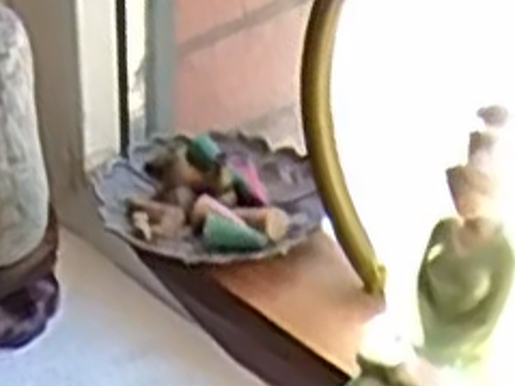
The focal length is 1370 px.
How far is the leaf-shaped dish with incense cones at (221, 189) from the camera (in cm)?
48.4
